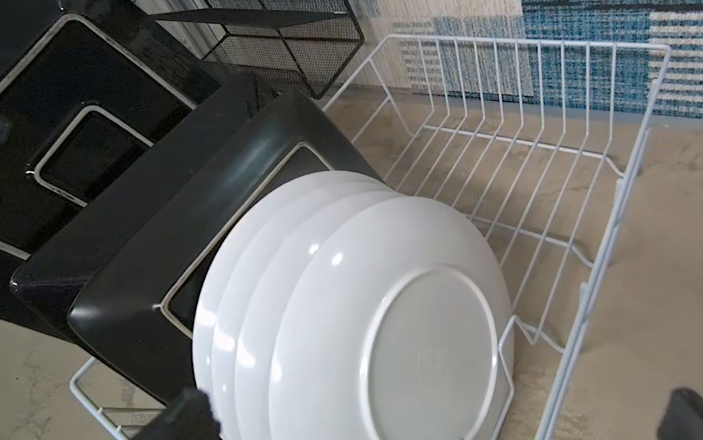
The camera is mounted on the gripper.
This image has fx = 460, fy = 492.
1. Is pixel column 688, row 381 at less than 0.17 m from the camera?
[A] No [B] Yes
A
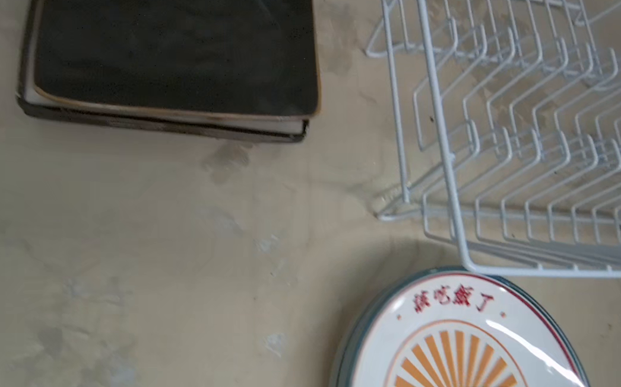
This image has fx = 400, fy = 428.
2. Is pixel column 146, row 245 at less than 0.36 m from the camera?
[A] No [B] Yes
B
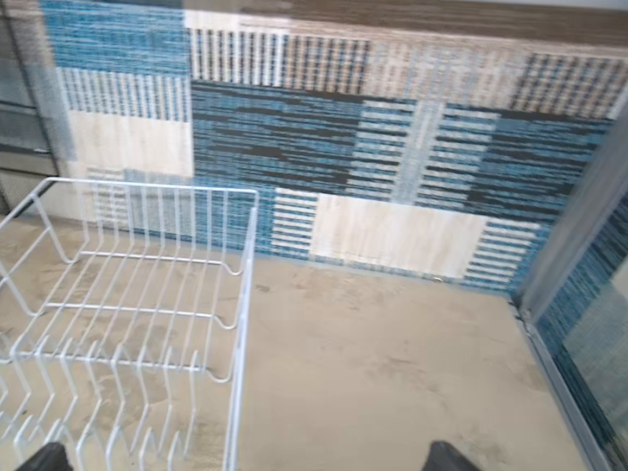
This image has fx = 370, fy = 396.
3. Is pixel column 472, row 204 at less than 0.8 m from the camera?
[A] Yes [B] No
A
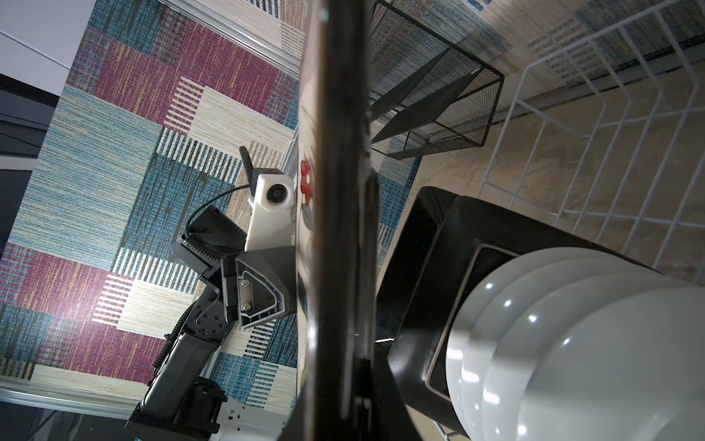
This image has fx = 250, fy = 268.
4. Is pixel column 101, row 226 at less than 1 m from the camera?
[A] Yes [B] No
A
